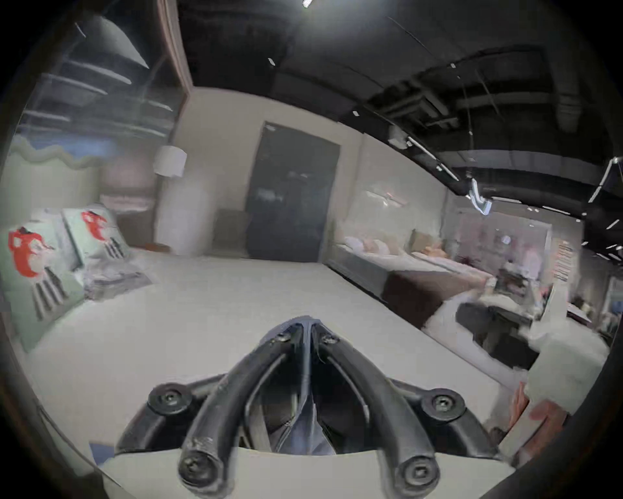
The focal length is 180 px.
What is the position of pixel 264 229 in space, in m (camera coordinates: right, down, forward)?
(-0.741, -0.318, 2.846)

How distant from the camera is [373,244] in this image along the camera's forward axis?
3.08 metres

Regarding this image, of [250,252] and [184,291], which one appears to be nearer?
[184,291]

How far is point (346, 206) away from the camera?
3.33 m

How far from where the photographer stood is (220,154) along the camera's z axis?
2.28 metres

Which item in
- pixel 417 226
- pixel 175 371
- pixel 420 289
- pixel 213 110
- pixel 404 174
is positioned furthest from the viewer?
pixel 417 226

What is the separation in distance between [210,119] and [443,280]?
3.94m

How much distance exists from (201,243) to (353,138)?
3.21m

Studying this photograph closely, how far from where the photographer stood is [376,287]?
2.12 m

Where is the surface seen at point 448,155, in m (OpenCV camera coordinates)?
(2.980, -2.044, 2.970)

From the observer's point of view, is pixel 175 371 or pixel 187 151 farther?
pixel 187 151

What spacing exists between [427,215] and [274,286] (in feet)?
16.13

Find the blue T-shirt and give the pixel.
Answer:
[305, 429]

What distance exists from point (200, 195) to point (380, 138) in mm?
3577

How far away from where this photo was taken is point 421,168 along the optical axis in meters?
3.92

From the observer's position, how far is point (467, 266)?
13.083 feet

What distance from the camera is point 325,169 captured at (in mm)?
3004

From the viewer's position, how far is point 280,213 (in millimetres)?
2893
